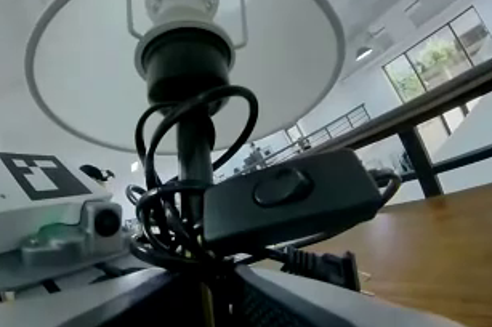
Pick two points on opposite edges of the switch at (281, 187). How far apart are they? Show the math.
Physical size ≈ 2.5 cm
Edge pixels: (254, 194), (310, 180)
Size in pixels = √((310 - 254)² + (194 - 180)²) = 58 px
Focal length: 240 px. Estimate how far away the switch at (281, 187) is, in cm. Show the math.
Depth = focal length · physical size / size in pixels = 240 · 2.5 / 58 = 10.3 cm
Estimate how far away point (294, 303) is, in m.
0.068
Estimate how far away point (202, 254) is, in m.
0.103
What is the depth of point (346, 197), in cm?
9.7
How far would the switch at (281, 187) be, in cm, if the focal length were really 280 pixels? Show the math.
Depth = focal length · physical size / size in pixels = 280 · 2.5 / 58 = 12.1 cm
